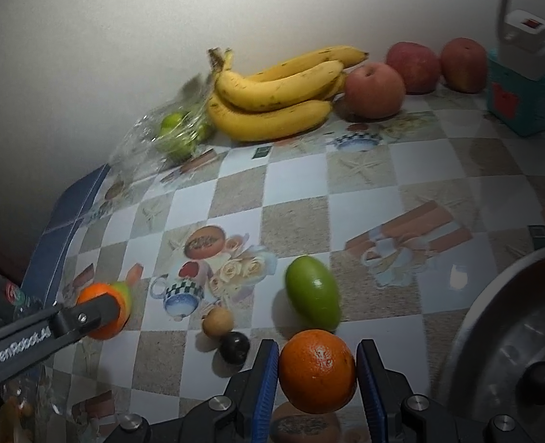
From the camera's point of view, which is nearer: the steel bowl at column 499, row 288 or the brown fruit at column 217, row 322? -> the steel bowl
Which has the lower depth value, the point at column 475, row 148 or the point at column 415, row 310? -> the point at column 415, row 310
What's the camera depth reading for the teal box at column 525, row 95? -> about 201 millimeters
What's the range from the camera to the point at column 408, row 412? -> about 60 millimeters
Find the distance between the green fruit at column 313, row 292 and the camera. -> about 191 millimeters
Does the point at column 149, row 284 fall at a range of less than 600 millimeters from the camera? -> yes
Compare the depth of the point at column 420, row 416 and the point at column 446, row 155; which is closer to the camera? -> the point at column 420, row 416
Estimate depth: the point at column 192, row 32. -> about 400 millimeters
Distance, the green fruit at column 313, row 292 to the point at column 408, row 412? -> about 131 millimeters
